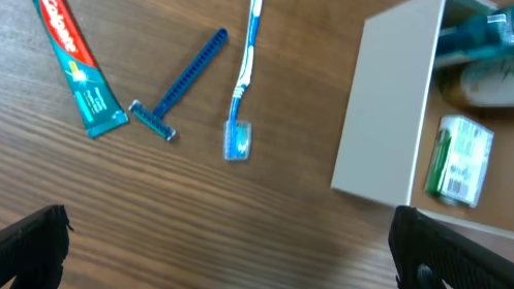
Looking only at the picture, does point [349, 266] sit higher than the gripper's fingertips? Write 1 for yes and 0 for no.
0.
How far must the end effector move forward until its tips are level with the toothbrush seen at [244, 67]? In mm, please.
229 millimeters in the pointing direction.
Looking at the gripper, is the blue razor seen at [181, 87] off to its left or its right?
From what I can see, left.
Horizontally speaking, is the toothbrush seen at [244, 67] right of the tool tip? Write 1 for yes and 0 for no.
1
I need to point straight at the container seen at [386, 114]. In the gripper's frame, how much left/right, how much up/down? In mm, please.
The alignment correction needed for the container seen at [386, 114] in the end effector's frame is 134 millimeters right and 62 millimeters down.
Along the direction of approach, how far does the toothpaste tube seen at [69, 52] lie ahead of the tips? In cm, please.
Still 18.9 centimeters.
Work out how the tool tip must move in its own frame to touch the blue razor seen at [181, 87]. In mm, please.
You'd move 44 millimeters left, 46 millimeters down and 204 millimeters forward.
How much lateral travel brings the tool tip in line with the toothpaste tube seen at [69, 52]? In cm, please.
12.9 centimeters left, more or less.
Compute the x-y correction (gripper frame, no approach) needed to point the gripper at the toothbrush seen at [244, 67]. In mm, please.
You'd move 13 millimeters right and 36 millimeters down.
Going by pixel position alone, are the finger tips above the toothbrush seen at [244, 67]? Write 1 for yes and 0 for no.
0.
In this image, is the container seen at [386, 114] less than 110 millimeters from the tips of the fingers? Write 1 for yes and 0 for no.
0
